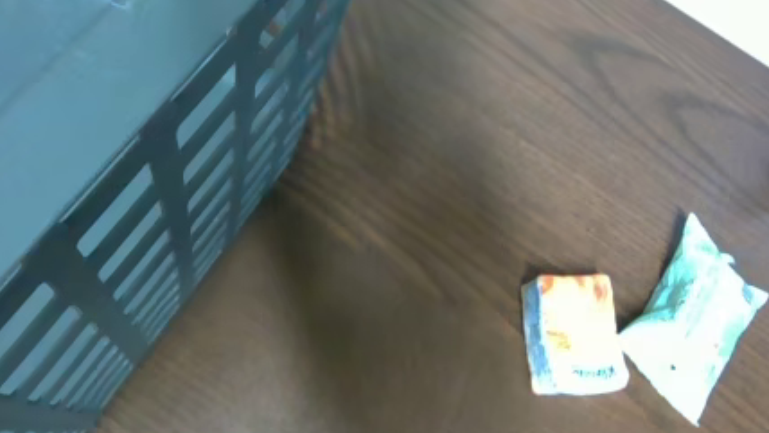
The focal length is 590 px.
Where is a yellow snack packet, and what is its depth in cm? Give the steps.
Position in the image: (577, 365)
Opposite edges: (565, 276), (582, 395)
Size in pixels = √((582 − 565)² + (395 − 276)²) = 120 px
Physical size ≈ 7.5 cm
Distance from the camera = focal length × physical size ÷ size in pixels = 590 × 7.5 ÷ 120 = 36.9 cm
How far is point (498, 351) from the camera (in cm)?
38.0
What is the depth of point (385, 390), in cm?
35.7
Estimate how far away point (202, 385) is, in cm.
33.4
